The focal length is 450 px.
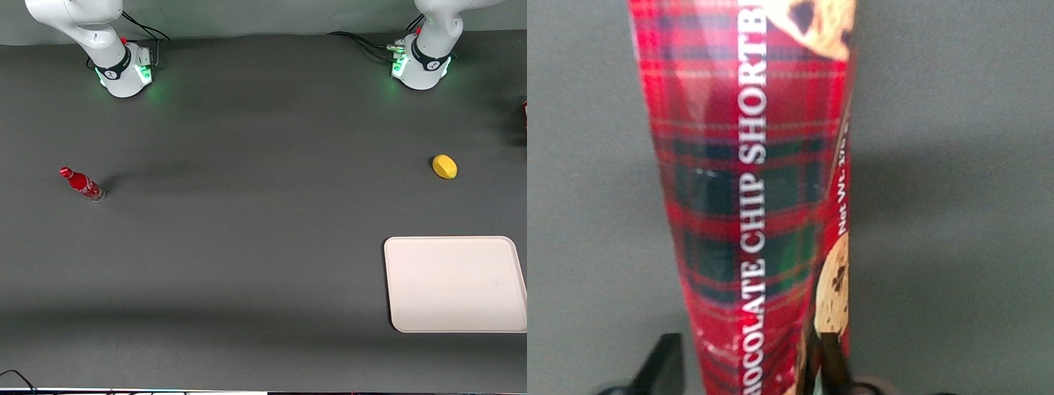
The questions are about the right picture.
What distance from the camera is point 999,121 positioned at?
14.2 centimetres

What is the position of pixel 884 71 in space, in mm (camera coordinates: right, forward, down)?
(29, 138, -38)

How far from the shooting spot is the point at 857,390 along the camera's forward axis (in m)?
0.11

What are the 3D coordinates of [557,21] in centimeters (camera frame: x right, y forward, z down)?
(-7.0, 13.3, -5.3)

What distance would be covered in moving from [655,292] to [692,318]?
6.9 cm

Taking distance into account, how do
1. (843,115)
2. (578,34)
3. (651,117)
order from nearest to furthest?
(651,117) < (843,115) < (578,34)

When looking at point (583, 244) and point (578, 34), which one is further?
point (583, 244)

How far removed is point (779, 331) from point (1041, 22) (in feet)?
0.37

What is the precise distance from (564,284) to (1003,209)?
16.1 cm

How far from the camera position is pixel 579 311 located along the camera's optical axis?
0.17 m

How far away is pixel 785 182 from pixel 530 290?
0.440ft

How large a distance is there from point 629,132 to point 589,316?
7.8 centimetres

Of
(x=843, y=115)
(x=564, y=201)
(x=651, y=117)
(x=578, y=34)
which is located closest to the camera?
(x=651, y=117)

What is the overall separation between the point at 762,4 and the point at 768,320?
2.58 inches

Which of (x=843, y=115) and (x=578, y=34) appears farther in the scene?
(x=578, y=34)

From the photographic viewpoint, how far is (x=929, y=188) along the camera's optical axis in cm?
15.0

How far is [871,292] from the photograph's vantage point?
0.547 feet

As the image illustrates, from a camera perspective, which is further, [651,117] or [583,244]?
[583,244]

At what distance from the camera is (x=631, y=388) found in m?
0.12

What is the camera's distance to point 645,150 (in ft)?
0.49

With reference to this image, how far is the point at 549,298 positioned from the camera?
0.17 meters

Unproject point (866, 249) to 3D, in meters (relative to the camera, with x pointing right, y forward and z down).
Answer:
(0.027, 0.161, 0.018)

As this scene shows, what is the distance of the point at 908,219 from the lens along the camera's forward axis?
0.507 feet
